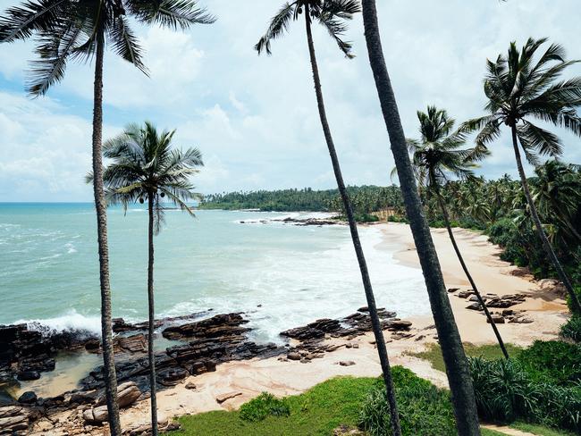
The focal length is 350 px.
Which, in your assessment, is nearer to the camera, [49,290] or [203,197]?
[203,197]

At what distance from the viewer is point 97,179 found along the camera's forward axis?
6867 mm

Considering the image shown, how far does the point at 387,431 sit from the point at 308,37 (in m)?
10.5

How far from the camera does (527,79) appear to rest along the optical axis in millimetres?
12227

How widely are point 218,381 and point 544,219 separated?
2172 centimetres

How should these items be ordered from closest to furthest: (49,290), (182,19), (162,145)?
(182,19)
(162,145)
(49,290)

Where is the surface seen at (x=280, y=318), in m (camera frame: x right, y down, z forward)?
(-0.78, 7.62, 26.25)

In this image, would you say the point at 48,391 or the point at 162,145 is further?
the point at 48,391

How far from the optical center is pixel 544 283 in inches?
1086

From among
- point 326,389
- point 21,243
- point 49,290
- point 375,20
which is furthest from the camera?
point 21,243

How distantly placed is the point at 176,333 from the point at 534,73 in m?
23.4

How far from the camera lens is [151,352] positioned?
34.0 feet

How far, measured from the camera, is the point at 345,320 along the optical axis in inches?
985

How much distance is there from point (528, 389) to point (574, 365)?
3.17 meters

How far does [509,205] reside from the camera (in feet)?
167

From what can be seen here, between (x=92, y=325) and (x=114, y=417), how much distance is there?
2079cm

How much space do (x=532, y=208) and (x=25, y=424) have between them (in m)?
20.6

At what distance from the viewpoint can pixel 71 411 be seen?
1412cm

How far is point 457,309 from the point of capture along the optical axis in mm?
24203

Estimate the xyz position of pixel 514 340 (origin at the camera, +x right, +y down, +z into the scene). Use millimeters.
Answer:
(11529, 6328, 17844)

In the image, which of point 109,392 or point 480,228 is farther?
point 480,228

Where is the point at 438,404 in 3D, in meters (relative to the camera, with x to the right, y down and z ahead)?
(4.13, 5.21, 9.68)

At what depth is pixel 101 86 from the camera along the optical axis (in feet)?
23.4
